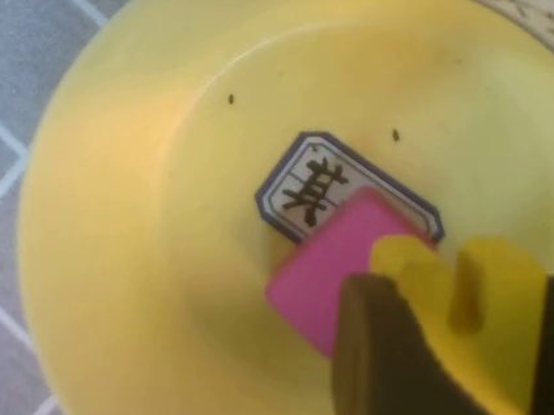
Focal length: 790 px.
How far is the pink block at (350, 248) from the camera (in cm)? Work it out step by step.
Physical span ≈ 3.3 cm
Edges: (293, 327), (385, 202)
Span in the image = sqrt((385 - 293)^2 + (327 - 202)^2) = 155 px
Depth = focal length * physical span / span in the image = 790 * 3.3 / 155 = 16.8 cm
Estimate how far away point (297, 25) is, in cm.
17.0
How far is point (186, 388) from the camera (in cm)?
17.8
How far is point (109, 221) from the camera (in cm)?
17.4
